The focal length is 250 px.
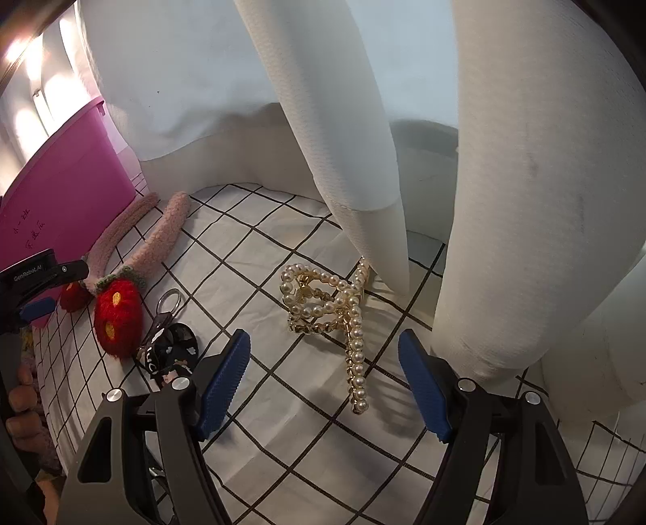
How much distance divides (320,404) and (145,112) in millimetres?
314

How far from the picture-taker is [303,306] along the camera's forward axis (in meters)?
0.13

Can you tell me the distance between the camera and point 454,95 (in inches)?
3.72

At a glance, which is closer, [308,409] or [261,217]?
[308,409]

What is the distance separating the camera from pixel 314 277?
5.48 inches

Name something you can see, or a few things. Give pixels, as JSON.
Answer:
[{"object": "silver ring", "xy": [177, 307]}]

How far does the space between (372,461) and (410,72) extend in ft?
0.70

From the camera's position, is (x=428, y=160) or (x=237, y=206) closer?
(x=428, y=160)

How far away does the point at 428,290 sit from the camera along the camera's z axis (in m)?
0.15

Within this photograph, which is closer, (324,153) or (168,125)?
(324,153)

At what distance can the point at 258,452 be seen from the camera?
0.364ft

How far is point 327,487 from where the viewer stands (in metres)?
0.10

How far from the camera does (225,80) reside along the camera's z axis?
0.538ft

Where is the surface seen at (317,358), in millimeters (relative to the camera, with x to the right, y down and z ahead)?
(-5, 49, 140)

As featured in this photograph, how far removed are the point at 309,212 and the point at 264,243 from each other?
0.05 meters

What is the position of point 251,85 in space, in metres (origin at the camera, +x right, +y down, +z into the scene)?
(-0.064, -0.163, 0.163)

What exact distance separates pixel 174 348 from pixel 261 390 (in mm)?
63

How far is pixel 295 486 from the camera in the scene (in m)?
0.10
